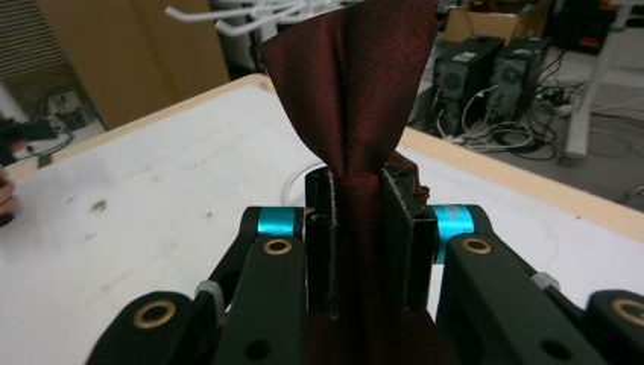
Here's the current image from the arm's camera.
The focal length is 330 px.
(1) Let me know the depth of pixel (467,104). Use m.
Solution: Roughly 1.503 m.
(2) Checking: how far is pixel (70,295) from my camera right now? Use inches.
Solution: Roughly 12.2 in.
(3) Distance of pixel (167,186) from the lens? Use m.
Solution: Roughly 0.434 m.
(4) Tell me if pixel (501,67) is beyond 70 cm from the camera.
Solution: Yes.
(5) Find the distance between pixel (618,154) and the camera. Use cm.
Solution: Roughly 134.9 cm.
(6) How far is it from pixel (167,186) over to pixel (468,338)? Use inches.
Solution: Roughly 17.2 in.
